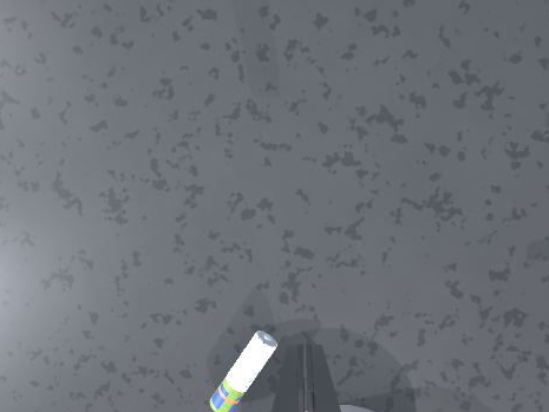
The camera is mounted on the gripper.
Quick check: how far is the battery near x=242, y=373 from point x=318, y=373?

89 mm

Quick check: how far is point x=72, y=145 from point x=37, y=401?

158 mm

Quick check: how far is point x=266, y=150 from point x=256, y=267?

68 mm

Quick check: how far is point x=92, y=177 from point x=135, y=218?

34 mm

Find out if point x=37, y=401 is farther than 400 mm from the camera

no

